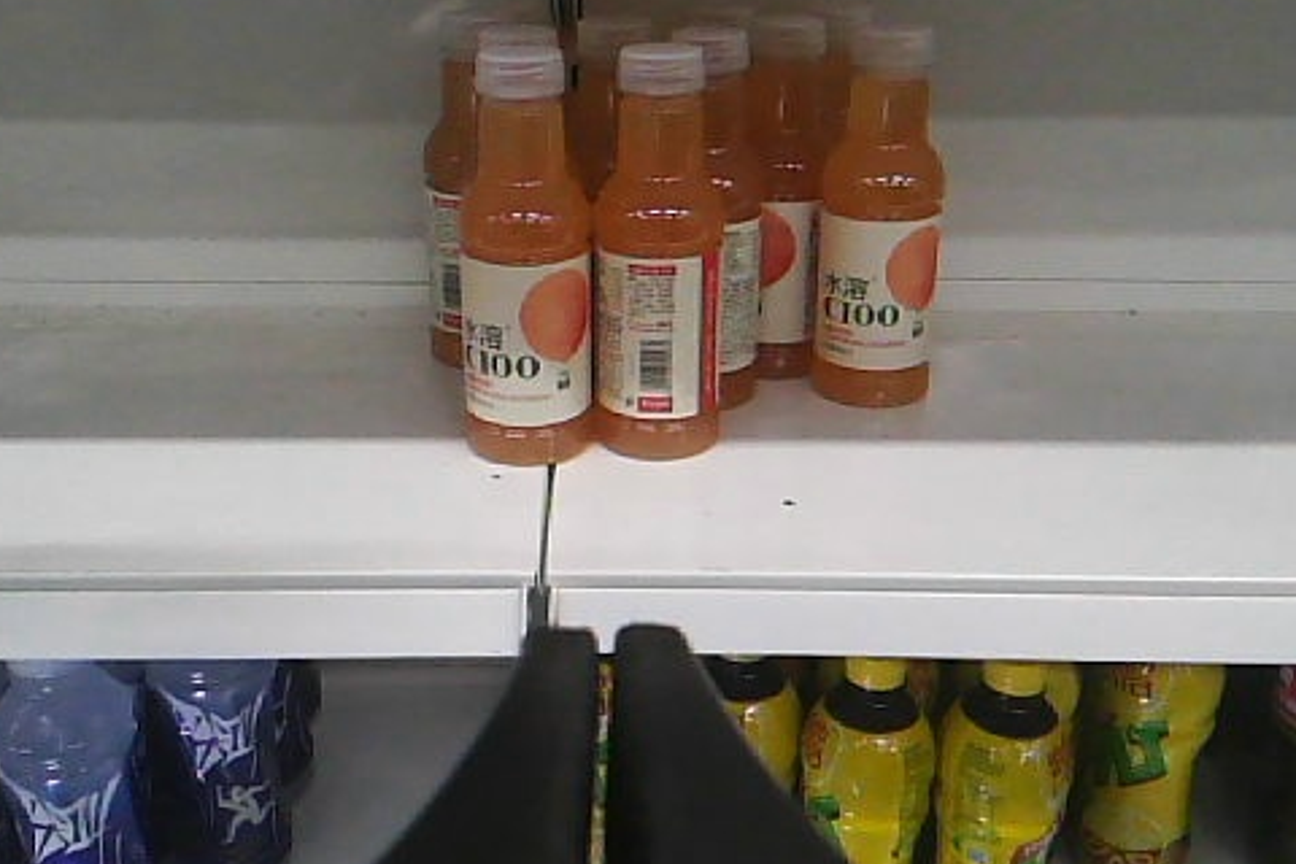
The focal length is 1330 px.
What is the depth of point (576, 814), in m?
0.085
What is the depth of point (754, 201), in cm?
68.2
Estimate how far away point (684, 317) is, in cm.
63.4
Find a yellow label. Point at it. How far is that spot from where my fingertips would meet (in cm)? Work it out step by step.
Where the fingertips would meet: at (605, 724), depth ≈ 12.0 cm
Yellow label: at (1000, 808), depth ≈ 67.3 cm
Forward = object depth − fingertip depth = 67.3 − 12.0 = 55.3 cm
Right of the fingertips ≈ 19.8 cm
Down from the fingertips ≈ 18.0 cm
Total distance = √(forward² + right² + down²) = √(55.3² + 19.8² + 18.0²) = 61.4 cm
